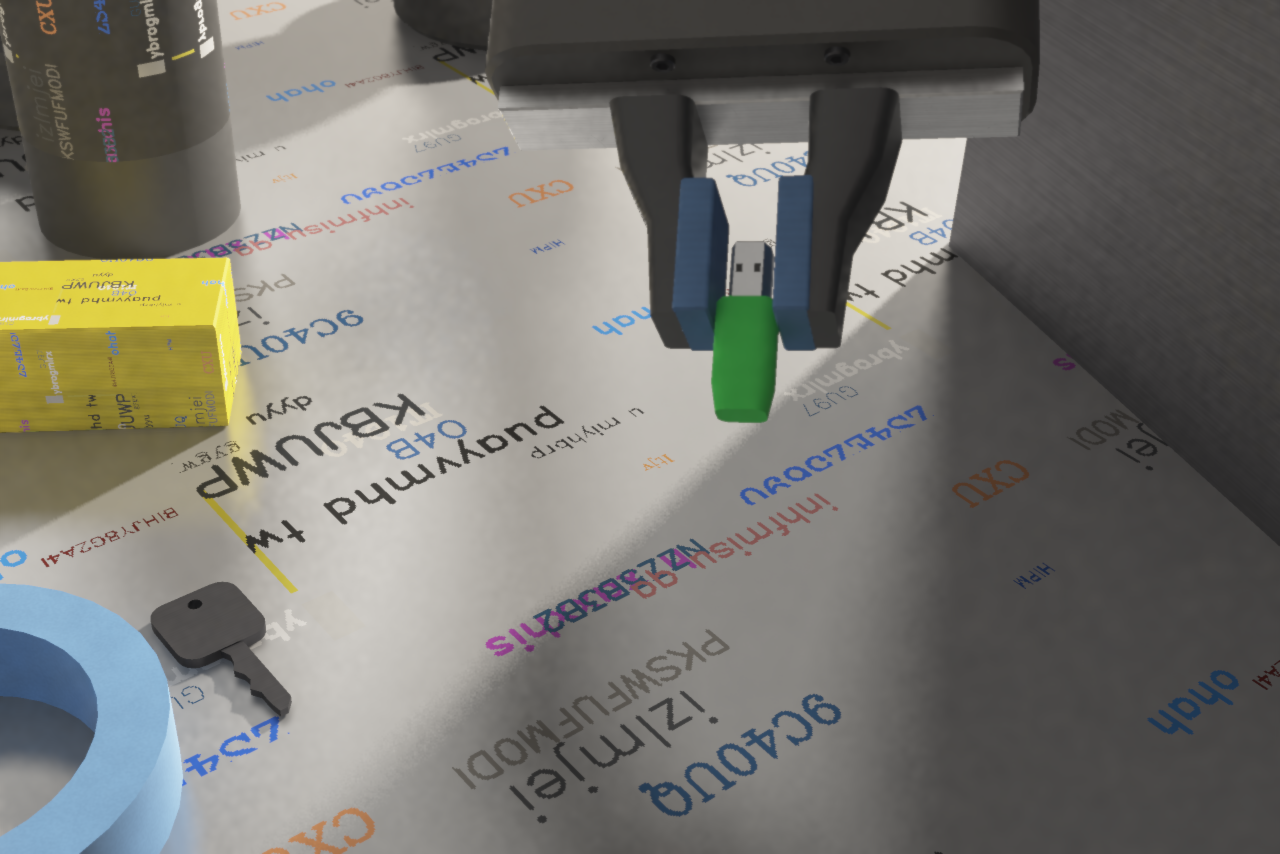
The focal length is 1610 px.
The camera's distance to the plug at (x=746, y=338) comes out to 30.5 centimeters.
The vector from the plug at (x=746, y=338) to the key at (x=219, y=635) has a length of 19.7 centimeters.
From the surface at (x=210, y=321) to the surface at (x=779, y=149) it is 29.2 centimeters.
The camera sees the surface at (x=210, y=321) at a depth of 49.4 centimeters.
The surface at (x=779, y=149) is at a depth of 69.5 centimeters.
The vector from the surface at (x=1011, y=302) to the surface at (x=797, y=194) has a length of 30.9 centimeters.
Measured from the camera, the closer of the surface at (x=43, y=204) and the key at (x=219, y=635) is the key at (x=219, y=635).
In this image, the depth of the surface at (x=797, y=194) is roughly 30.6 centimeters.
